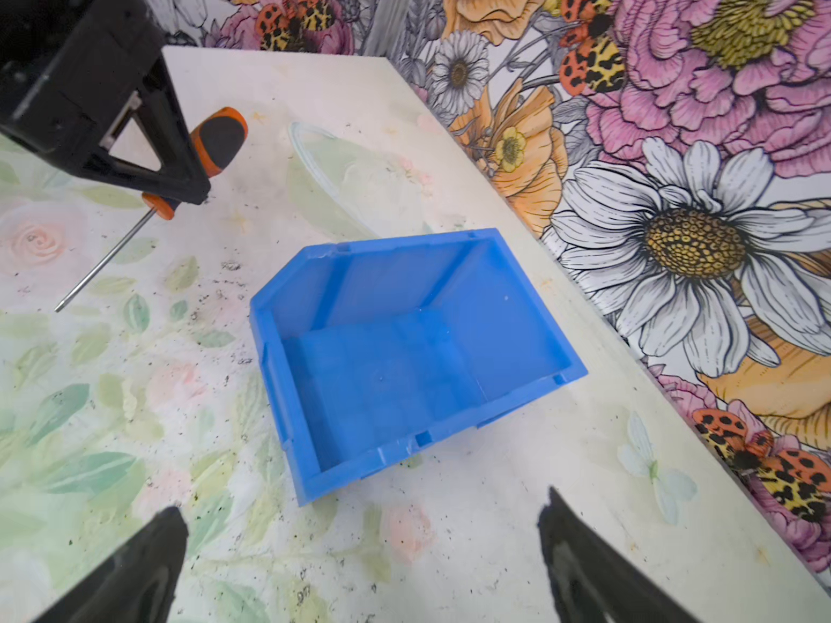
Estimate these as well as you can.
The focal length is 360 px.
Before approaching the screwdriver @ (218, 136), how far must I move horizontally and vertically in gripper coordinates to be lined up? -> Left: 0.088 meters, up: 0.081 meters.
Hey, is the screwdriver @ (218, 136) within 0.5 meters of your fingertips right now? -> Yes.
